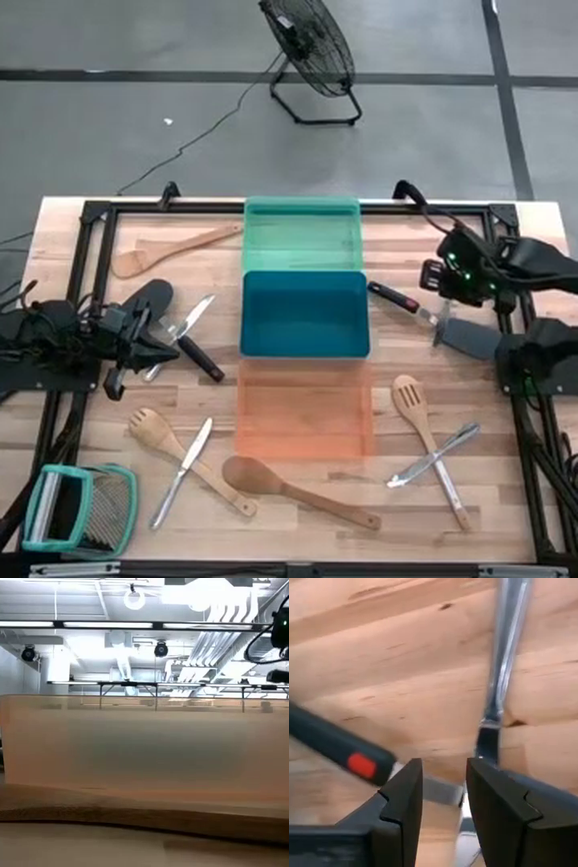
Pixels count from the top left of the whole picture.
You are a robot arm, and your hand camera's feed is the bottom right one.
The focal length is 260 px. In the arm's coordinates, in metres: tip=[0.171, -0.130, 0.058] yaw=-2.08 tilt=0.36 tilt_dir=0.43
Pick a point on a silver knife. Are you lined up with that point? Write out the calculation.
Silver knife: pixel (506, 650)
Spot straight below the gripper: (470, 734)
Gap right in the picture ~ 0.022 m
Gap up in the picture ~ 0.057 m
Picture right, in the arm's axes = (cos(yaw), sin(yaw)) = (cos(-2.08), sin(-2.08)) = (-0.487, -0.873)
Picture up, in the arm's axes = (-sin(yaw), cos(yaw)) = (0.873, -0.487)
Move = gap right * picture right + gap up * picture up = 0.022 * (-0.487, -0.873) + 0.057 * (0.873, -0.487) = (0.039, -0.047) m
New position = tip + move = (0.171, -0.130) + (0.039, -0.047) = (0.210, -0.177) m
Length of the move = sqrt(0.039**2 + (-0.047)**2) = 0.061 m
Lined up (within 0.02 m)? 0.061 >= 0.02, so no
